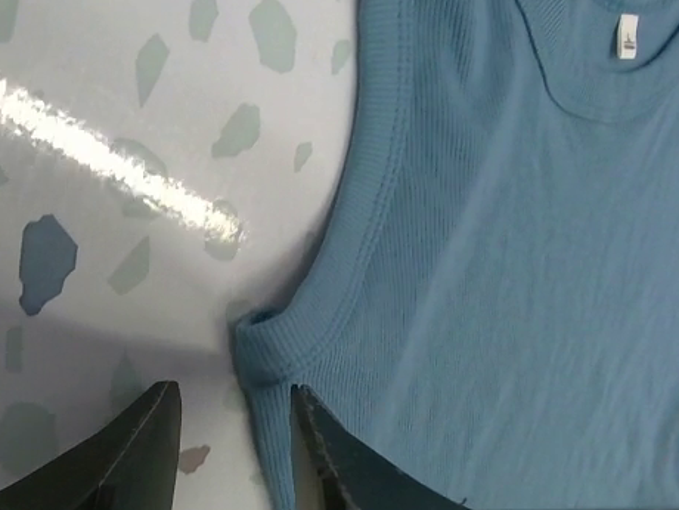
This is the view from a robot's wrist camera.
the neckline at (607, 89) forward separation from the fingertips along the tool axis (centimetres):
14.0
distance, fingertips to the ribbed cloth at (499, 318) (centimetres):
14.3
the neckline at (607, 89) L-R distance from jaws (centimetres):
15.1 right
